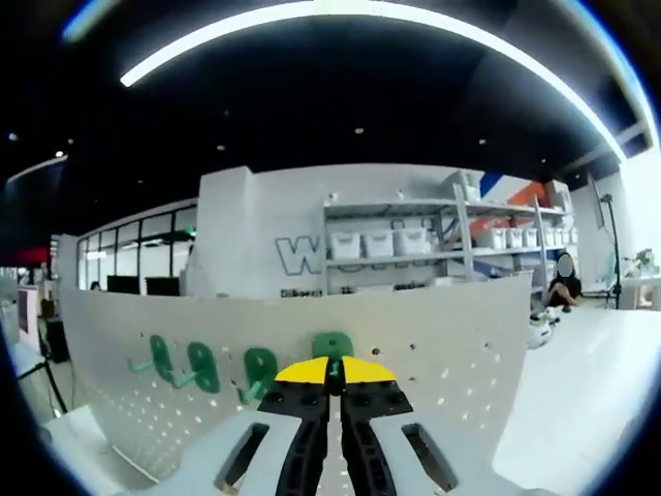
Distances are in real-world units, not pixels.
The distance separating point [439, 253] and point [372, 322] is roughly 2.21 m.
Point [372, 322] appears at a camera distance of 0.13 m.
The real-world distance between point [160, 264] and point [495, 185] is approximately 5.90 m.
